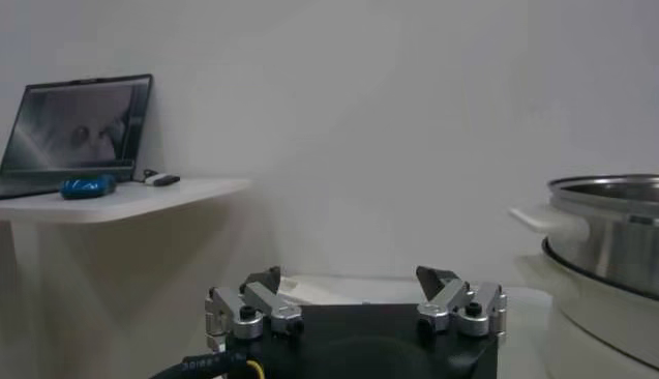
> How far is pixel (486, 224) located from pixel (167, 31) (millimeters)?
766 millimetres
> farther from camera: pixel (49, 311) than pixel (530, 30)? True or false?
true
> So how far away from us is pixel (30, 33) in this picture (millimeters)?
818 millimetres
